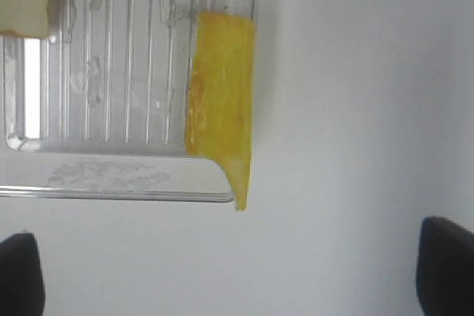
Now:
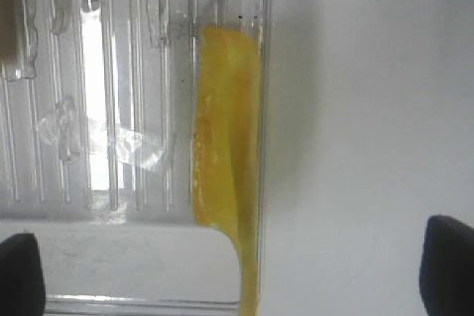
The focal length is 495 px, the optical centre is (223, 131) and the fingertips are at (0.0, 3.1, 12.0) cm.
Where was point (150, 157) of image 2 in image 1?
[155, 105]
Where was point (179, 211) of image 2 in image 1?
[174, 145]
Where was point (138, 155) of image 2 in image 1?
[146, 103]
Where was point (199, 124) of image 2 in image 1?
[194, 82]
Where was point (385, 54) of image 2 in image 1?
[328, 38]
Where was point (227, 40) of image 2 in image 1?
[222, 19]
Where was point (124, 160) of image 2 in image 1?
[135, 106]
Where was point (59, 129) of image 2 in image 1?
[88, 81]
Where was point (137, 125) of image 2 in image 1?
[146, 81]
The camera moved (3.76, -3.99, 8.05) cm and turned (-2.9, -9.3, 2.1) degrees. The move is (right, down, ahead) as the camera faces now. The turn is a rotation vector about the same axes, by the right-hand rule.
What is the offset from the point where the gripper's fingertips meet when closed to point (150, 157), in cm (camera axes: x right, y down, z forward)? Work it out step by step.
In image 1: (155, 105)
Lens distortion: small
Corrected for the turn = (155, 105) rotated by (2.9, 9.3, -2.1) degrees = (234, 81)
Parallax in x = 234 - 150 = 84 px
Pixels from centre = 234 - 223 = 11 px
Depth = (focal length * move right - pixels from centre * move ahead) / parallax = (495 * 3.76 - 11 * 8.05) / 84 = (1861.2 - 88.55) / 84 = 1772.65 / 84 = 21.1 cm
Right of the camera = (x - centre x) * depth / focal length = (150 - 223) * 21.1 / 495 = -3.1 cm
Down from the camera = (y - centre y) * depth / focal length = (157 - 131) * 21.1 / 495 = 1.1 cm
From the fingertips = (right, down, depth) - fingertips = (-3.1, 1.1, 21.1) - (0.0, 3.1, 12.0) = (-3.1, -2.0, 9.1) cm
Between the fingers? no
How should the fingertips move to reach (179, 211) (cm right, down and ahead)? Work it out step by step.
In image 1: (174, 145)
Lens distortion: small
Corrected for the turn = (174, 145) rotated by (2.9, 9.3, -2.1) degrees = (255, 120)
Parallax in y = 120 - 211 = -91 px
Pixels from centre = 120 - 131 = -11 px
Depth = (focal length * move down - pixels from centre * move ahead) / parallax = (495 * (-3.99) - (-11) * 8.05) / (-91) = (-1975.05 - (-88.55)) / (-91) = -1886.5 / (-91) = 20.7 cm
Right of the camera = (x - centre x) * depth / focal length = (179 - 223) * 20.7 / 495 = -1.8 cm
Down from the camera = (y - centre y) * depth / focal length = (211 - 131) * 20.7 / 495 = 3.3 cm
From the fingertips = (right, down, depth) - fingertips = (-1.8, 3.3, 20.7) - (0.0, 3.1, 12.0) = (-1.8, 0.2, 8.7) cm
Between the fingers? no
